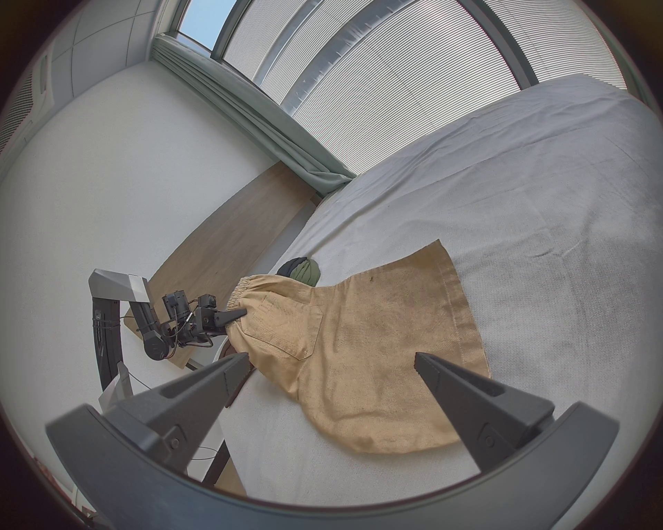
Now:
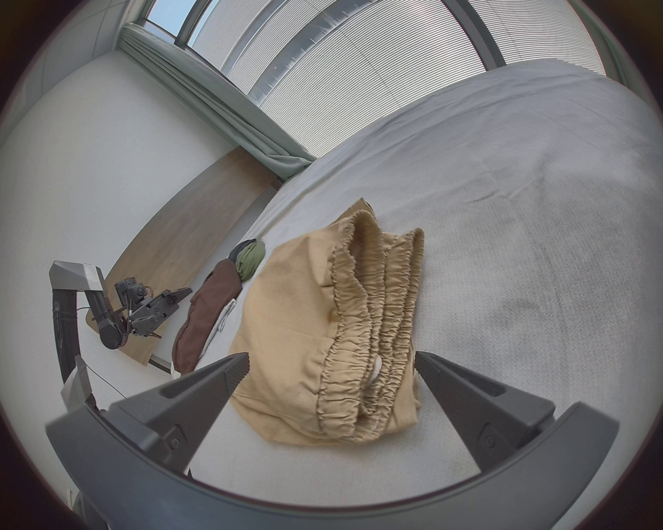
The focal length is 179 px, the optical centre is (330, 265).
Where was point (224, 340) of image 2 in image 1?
hidden
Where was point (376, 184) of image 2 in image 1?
[441, 220]
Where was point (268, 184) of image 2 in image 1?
[307, 199]
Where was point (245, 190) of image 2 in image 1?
[287, 205]
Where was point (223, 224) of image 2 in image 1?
[266, 237]
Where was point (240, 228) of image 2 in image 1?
[282, 241]
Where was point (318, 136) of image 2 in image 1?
[356, 153]
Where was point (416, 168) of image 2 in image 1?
[480, 210]
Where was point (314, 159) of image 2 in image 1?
[354, 177]
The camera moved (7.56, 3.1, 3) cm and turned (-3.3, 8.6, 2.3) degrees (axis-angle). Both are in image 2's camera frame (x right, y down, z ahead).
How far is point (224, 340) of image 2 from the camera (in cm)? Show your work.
In image 1: hidden, so can't triangulate
Estimated depth ~ 32.9 cm
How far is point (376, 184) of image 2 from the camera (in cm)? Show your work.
In image 1: (441, 220)
Lens distortion: too large to triangulate
Estimated depth ~ 28.4 cm
